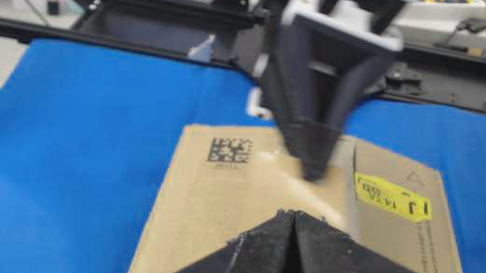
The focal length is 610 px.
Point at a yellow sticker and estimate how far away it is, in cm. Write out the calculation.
Location: (388, 197)
Opposite edges: (355, 183), (431, 213)
Size in the image = sqrt((431 - 355)^2 + (213 - 183)^2) = 82 px
Real size: about 6.2 cm
Depth = focal length * real size / size in the image = 610 * 6.2 / 82 = 46.1 cm
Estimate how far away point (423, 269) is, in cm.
39.3
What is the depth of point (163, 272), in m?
0.346
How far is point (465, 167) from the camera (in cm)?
70.0
